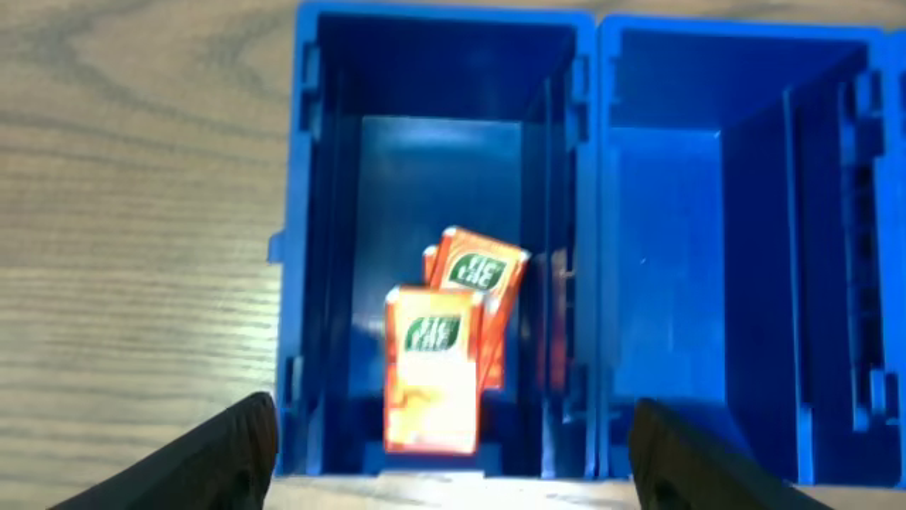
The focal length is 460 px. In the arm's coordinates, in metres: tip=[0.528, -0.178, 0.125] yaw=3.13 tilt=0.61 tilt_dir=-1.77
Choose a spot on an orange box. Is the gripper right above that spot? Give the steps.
Orange box: pixel (432, 325)
Where the gripper would land: (430, 376)
Gap right in the image ≈ 0.001 m
Gap up in the image ≈ 0.019 m
Image right, in the arm's axes = (cos(yaw), sin(yaw)) = (cos(3.13), sin(3.13)) = (-1.000, 0.012)
Image up, in the arm's axes = (-sin(yaw), cos(yaw)) = (-0.012, -1.000)
Move = gap right × image right + gap up × image up = 0.001 × (-1.000, 0.012) + 0.019 × (-0.012, -1.000) = (-0.001, -0.019) m
Target = tip + move = (0.528, -0.178) + (-0.001, -0.019) = (0.527, -0.197) m
Distance to move = √((-0.001)² + (-0.019)²) = 0.019 m
Lined up (within 0.02 m)? 0.019 < 0.02, so yes
